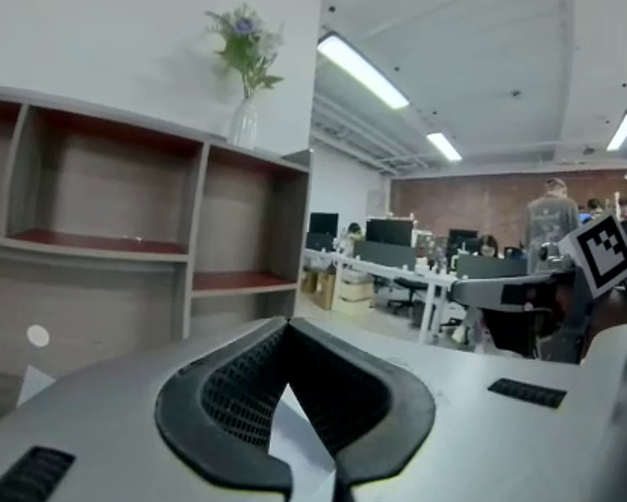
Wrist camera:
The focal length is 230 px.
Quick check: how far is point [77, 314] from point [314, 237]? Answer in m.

2.99

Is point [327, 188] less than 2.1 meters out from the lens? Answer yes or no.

no

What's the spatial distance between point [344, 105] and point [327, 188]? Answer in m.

1.59

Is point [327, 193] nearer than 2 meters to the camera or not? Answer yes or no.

no

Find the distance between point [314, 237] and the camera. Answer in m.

3.25

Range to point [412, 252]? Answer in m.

2.35

